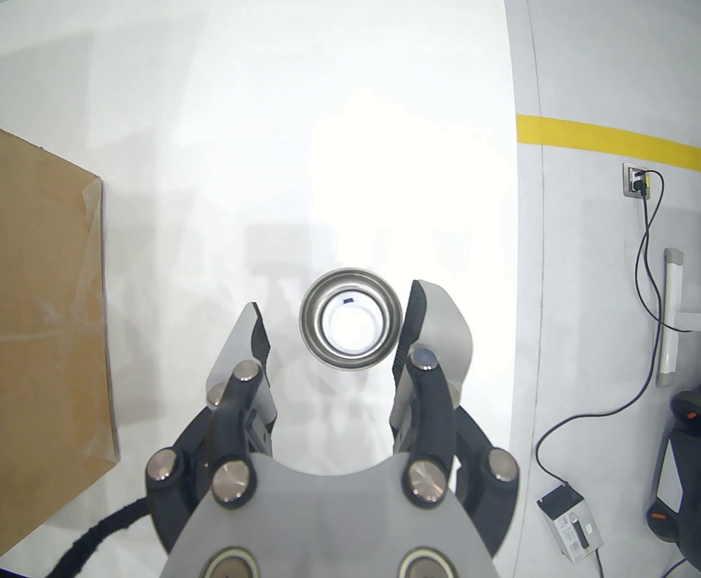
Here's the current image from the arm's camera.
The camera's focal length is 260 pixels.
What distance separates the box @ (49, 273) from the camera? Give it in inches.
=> 6.2
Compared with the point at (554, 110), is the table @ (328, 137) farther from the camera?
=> Nope
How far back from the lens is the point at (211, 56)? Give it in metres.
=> 0.192
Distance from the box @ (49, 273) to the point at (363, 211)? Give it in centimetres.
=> 20.9
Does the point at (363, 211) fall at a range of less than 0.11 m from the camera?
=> Nope
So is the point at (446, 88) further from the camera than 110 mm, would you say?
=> Yep
